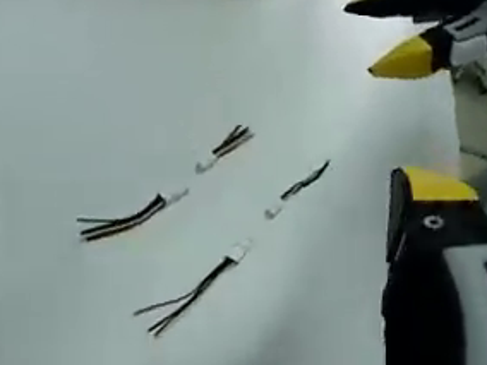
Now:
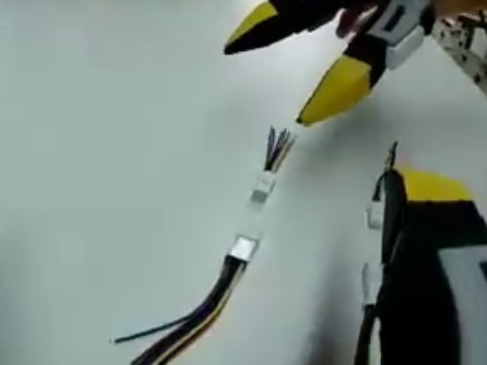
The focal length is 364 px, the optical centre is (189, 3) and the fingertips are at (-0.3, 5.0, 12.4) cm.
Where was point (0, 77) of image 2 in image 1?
[67, 53]
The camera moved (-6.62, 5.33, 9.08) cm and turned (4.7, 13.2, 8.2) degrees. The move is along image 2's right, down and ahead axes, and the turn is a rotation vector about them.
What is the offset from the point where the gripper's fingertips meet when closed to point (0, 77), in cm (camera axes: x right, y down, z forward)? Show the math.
In image 1: (67, 53)
Lens distortion: too large to triangulate
Depth ~ 27.3 cm
Right of the camera ~ -16.0 cm
Down from the camera ~ 6.3 cm
From the fingertips = (right, down, depth) - fingertips = (-16.0, 6.3, 27.3) - (-0.3, 5.0, 12.4) = (-15.7, 1.3, 14.9) cm
Between the fingers? no
